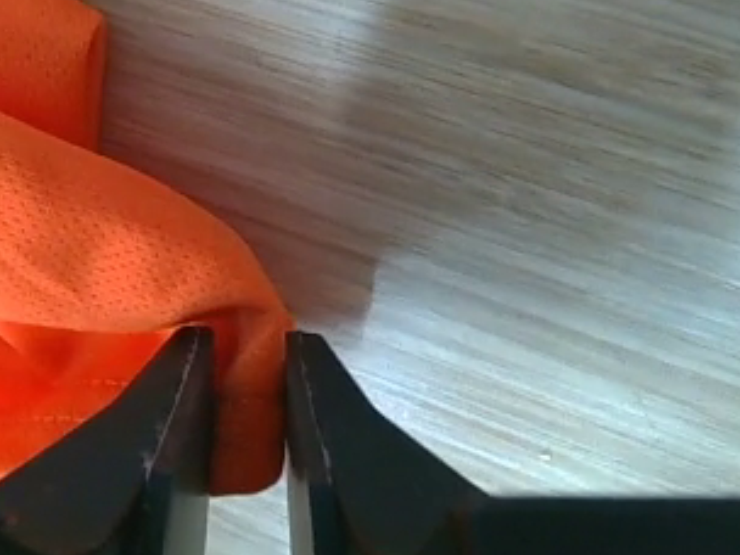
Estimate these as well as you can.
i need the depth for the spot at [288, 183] 15.0 cm
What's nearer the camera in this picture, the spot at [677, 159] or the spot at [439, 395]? the spot at [677, 159]
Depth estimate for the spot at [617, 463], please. 16.4 cm
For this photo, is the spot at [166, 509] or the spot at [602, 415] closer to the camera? the spot at [166, 509]
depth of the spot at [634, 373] 15.1 cm
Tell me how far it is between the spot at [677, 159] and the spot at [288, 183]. 5.7 cm
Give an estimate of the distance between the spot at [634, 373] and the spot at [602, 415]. 1.1 cm
